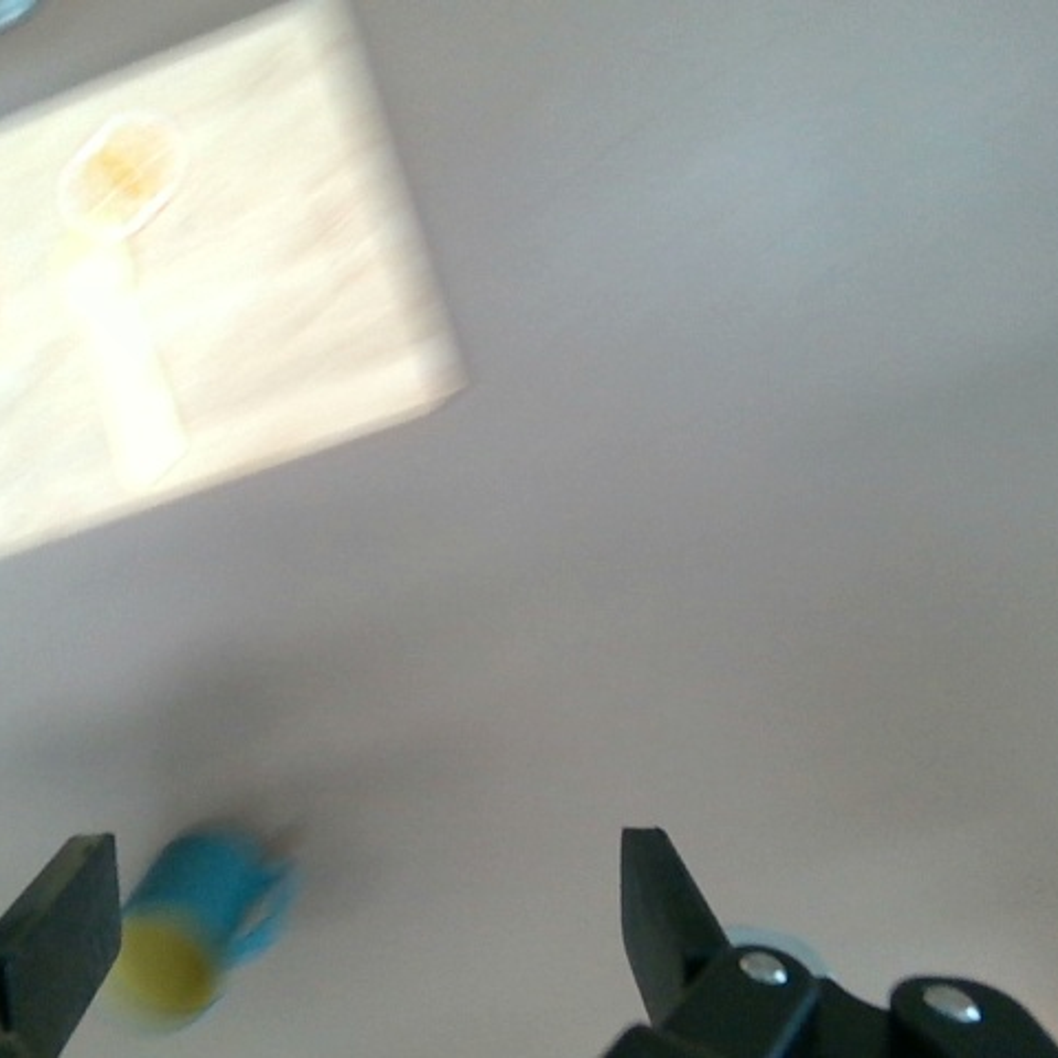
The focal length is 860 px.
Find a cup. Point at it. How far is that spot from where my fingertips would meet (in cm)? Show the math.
Where the fingertips would meet: at (370, 843), depth ≈ 16.4 cm
Cup: at (208, 909), depth ≈ 51.7 cm
Forward = object depth - fingertip depth = 51.7 - 16.4 = 35.3 cm
Right of the fingertips ≈ -12.2 cm
Down from the fingertips ≈ 17.0 cm
Total distance = √(forward² + right² + down²) = √(35.3² + (-12.2)² + 17.0²) = 41.0 cm
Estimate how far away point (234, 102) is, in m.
0.49
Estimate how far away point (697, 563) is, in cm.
53.0
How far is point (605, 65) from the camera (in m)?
0.48
